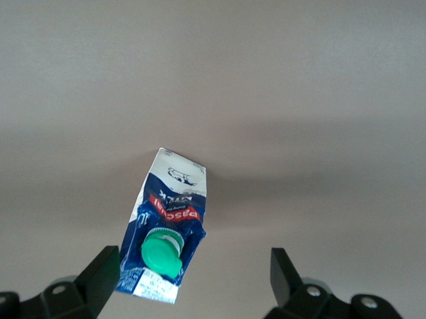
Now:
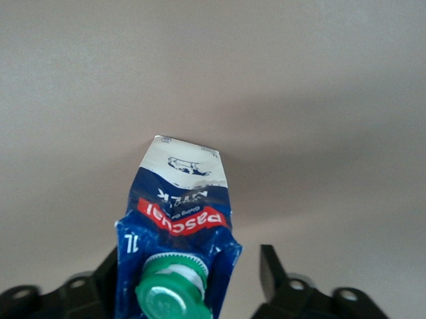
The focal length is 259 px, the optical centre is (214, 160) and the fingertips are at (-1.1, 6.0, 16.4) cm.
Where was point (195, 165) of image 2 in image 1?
[186, 176]
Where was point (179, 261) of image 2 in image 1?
[169, 234]
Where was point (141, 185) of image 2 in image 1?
[150, 186]
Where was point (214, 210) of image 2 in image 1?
[194, 209]
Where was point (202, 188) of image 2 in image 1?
[189, 194]
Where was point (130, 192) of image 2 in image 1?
[144, 189]
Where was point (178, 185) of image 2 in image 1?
[172, 189]
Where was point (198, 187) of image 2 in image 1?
[186, 193]
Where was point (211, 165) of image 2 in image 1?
[197, 179]
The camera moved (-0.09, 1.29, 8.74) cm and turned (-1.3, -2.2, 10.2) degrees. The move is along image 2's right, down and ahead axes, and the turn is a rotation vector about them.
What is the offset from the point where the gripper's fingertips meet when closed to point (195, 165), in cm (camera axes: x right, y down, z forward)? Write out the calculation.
Match in image 1: (186, 176)
Lens distortion: small
Corrected for the turn = (186, 176) rotated by (1.3, 2.2, -10.2) degrees = (199, 174)
Parallax in y = 174 - 165 = 9 px, too small to triangulate
Estimated depth ≈ 23.7 cm
Right of the camera = (x - centre x) · depth / focal length = (195 - 214) · 23.7 / 259 = -1.7 cm
Down from the camera = (y - centre y) · depth / focal length = (165 - 160) · 23.7 / 259 = 0.5 cm
Offset = (right, down, depth) - fingertips = (-1.7, 0.5, 23.7) - (-1.1, 6.0, 16.4) = (-0.6, -5.5, 7.3) cm
Between the fingers? no
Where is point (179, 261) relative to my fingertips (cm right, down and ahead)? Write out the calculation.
Match in image 1: (169, 234)
Lens distortion: small
Corrected for the turn = (169, 234) rotated by (1.3, 2.2, -10.2) degrees = (192, 233)
Parallax in y = 233 - 261 = -28 px
Pixels from centre = 233 - 160 = 73 px
Depth = (focal length · move down - pixels from centre · move ahead) / parallax = (259 · 1.29 - 73 · 8.74) / (-28) = (334.11 - 638.02) / (-28) = -303.91 / (-28) = 10.9 cm
Right of the camera = (x - centre x) · depth / focal length = (179 - 214) · 10.9 / 259 = -1.5 cm
Down from the camera = (y - centre y) · depth / focal length = (261 - 160) · 10.9 / 259 = 4.3 cm
Offset = (right, down, depth) - fingertips = (-1.5, 4.3, 10.9) - (-1.1, 6.0, 16.4) = (-0.4, -1.7, -5.5) cm
Between the fingers? no
